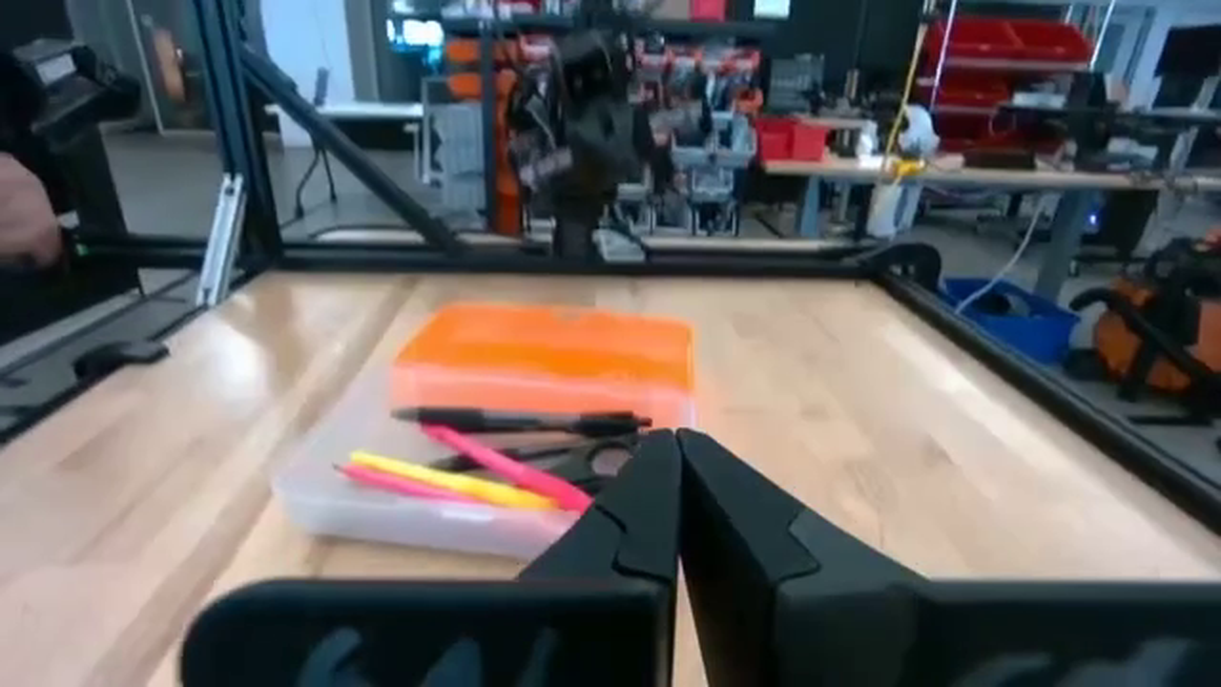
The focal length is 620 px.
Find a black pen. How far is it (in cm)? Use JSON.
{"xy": [472, 420], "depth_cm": 38.5}
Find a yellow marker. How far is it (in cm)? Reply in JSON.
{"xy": [493, 493], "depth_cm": 32.5}
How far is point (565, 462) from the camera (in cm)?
36.6
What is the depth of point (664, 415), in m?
0.40
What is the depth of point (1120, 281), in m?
2.19
